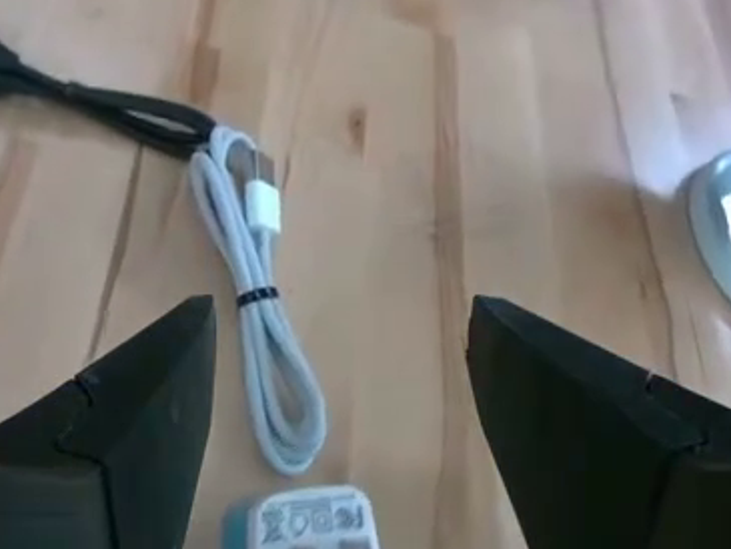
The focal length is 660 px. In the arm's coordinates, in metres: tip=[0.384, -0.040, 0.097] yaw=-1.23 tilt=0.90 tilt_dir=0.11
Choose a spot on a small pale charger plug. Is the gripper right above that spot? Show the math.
Small pale charger plug: pixel (301, 533)
Spot straight below the gripper: (233, 446)
Gap right in the picture ≈ 0.012 m
Gap up in the picture ≈ -0.026 m
Picture right, in the arm's axes = (cos(yaw), sin(yaw)) = (cos(-1.23), sin(-1.23)) = (0.334, -0.942)
Picture up, in the arm's axes = (-sin(yaw), cos(yaw)) = (0.942, 0.334)
Move = gap right × picture right + gap up × picture up = 0.012 × (0.334, -0.942) + (-0.026) × (0.942, 0.334) = (-0.020, -0.020) m
New position = tip + move = (0.384, -0.040) + (-0.020, -0.020) = (0.364, -0.060) m
Distance to move = √((-0.020)² + (-0.020)²) = 0.028 m
Lined up (within 0.02 m)? 0.028 ≥ 0.02, so no
